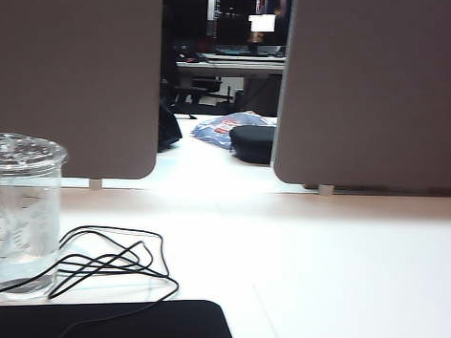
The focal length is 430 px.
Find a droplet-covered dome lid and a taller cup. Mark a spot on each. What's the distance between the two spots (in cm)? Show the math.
Droplet-covered dome lid: pixel (3, 150), depth: about 40.1 cm
Taller cup: pixel (13, 169), depth: about 37.8 cm
Difference across the image: about 2.6 cm
Depth difference = 40.1 - 37.8 = 2.3 cm
Distance = sqrt(difference across the image^2 + depth difference^2) = sqrt(2.6^2 + 2.3^2) = 3.5 cm
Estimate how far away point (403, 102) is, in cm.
70.7
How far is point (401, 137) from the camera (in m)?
0.732
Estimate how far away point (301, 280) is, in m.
0.497
